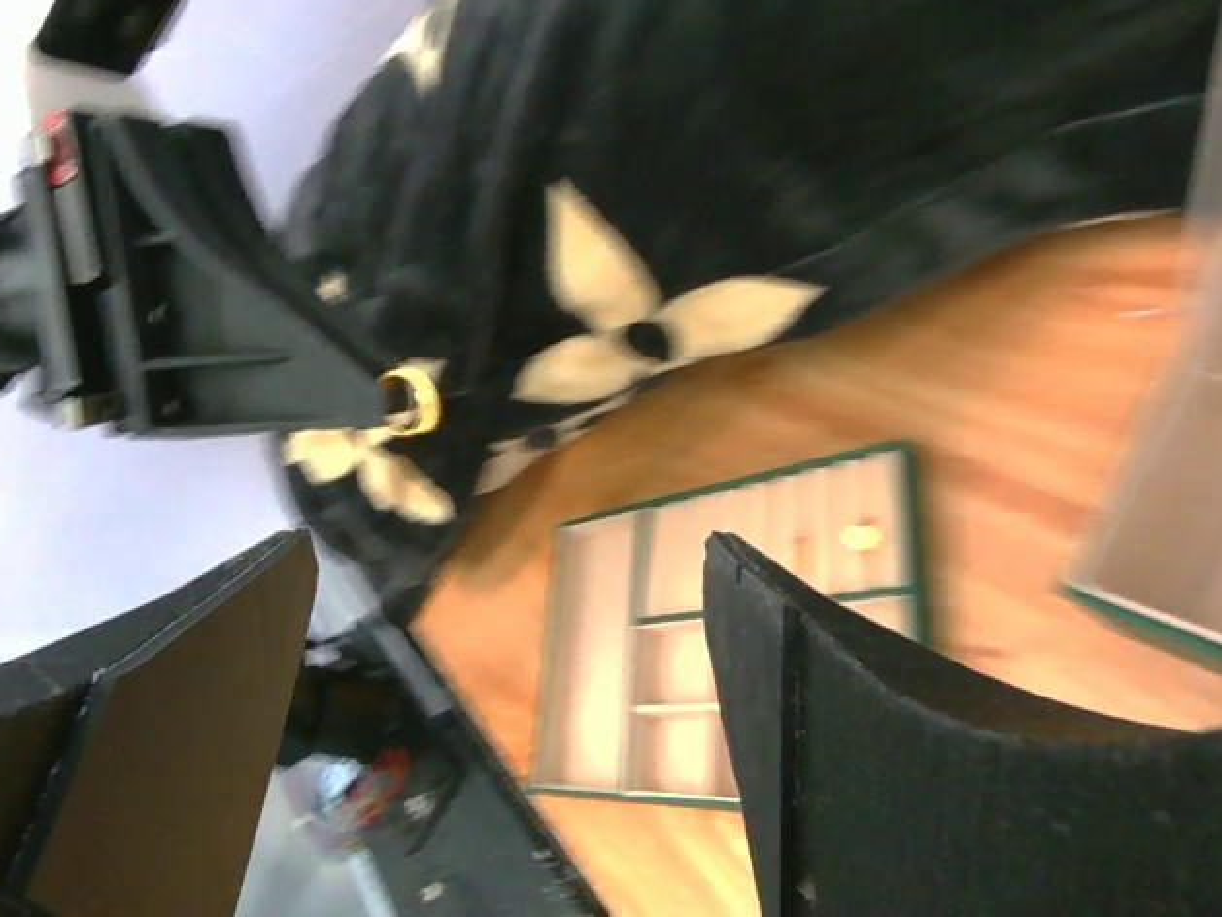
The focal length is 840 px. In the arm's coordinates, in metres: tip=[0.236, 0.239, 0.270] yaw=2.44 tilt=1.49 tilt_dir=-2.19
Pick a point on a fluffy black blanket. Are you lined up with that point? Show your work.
Fluffy black blanket: pixel (644, 173)
Spot straight below the gripper: (1014, 775)
Offset right in the image: about -0.031 m
Offset up in the image: about 0.226 m
Image right, in the arm's axes = (cos(yaw), sin(yaw)) = (cos(2.44), sin(2.44)) = (-0.764, 0.645)
Image up, in the arm's axes = (-sin(yaw), cos(yaw)) = (-0.645, -0.764)
Move = offset right * image right + offset up * image up = -0.031 * (-0.764, 0.645) + 0.226 * (-0.645, -0.764) = (-0.122, -0.193) m
Goal = tip + move = (0.236, 0.239) + (-0.122, -0.193) = (0.114, 0.046) m
Length of the move = sqrt((-0.122)^2 + (-0.193)^2) = 0.228 m
Lined up (within 0.02 m)? 0.228 >= 0.02, so no
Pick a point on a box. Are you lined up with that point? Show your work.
Box: pixel (632, 743)
Spot straight below the gripper: (1014, 775)
Offset right in the image: about -0.167 m
Offset up in the image: about 0.040 m
Image right, in the arm's axes = (cos(yaw), sin(yaw)) = (cos(2.44), sin(2.44)) = (-0.764, 0.645)
Image up, in the arm's axes = (-sin(yaw), cos(yaw)) = (-0.645, -0.764)
Move = offset right * image right + offset up * image up = -0.167 * (-0.764, 0.645) + 0.040 * (-0.645, -0.764) = (0.102, -0.138) m
Goal = tip + move = (0.236, 0.239) + (0.102, -0.138) = (0.338, 0.101) m
Length of the move = sqrt(0.102^2 + (-0.138)^2) = 0.172 m
Lined up (within 0.02 m)? 0.172 >= 0.02, so no
